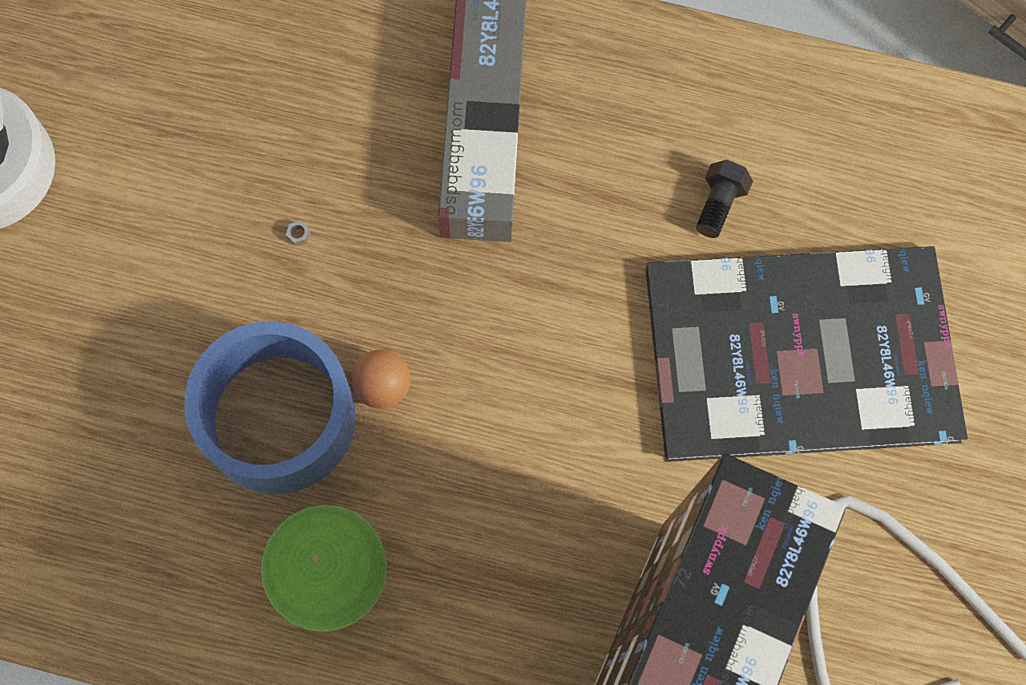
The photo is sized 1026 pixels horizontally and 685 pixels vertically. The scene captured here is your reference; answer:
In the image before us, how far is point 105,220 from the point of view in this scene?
0.812 m

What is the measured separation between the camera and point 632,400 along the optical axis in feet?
2.578

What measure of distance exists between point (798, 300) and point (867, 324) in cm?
4.4

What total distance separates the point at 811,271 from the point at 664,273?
0.091 metres

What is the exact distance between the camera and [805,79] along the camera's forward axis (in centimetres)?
85.1

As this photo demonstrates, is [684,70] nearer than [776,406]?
No

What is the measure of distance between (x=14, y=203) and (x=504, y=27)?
32.0cm

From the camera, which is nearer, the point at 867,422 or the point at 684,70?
the point at 867,422

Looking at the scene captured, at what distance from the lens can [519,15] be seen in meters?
0.820

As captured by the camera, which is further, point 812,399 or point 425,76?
point 425,76

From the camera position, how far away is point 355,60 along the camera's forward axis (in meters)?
0.848

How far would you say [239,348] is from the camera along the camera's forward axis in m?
0.752

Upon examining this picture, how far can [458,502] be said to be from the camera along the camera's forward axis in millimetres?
766

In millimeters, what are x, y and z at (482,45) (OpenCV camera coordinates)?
(-19, -186, 813)

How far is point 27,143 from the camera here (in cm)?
78.8

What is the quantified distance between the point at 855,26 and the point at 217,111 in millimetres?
1227

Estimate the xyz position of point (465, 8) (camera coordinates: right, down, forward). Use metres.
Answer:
(-0.030, -0.211, 0.820)
